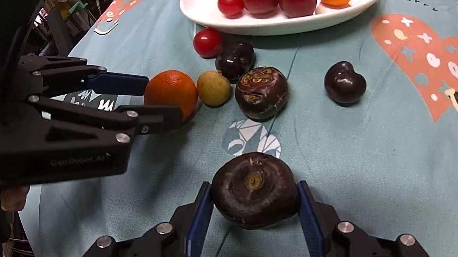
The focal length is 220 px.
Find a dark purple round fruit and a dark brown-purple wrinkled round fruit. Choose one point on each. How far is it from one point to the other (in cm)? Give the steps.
Dark purple round fruit: at (345, 86), depth ≈ 13.9 cm
Dark brown-purple wrinkled round fruit: at (254, 188), depth ≈ 10.9 cm
Difference in the image plane ≈ 8.9 cm
Depth difference = 13.9 − 10.9 = 3.0 cm
Straight-line distance = √(difference in the image plane² + depth difference²) = √(8.9² + 3.0²) = 9.4 cm
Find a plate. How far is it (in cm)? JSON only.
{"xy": [199, 0], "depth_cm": 24.3}
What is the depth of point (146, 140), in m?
0.175
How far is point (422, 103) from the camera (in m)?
0.136
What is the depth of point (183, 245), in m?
0.070
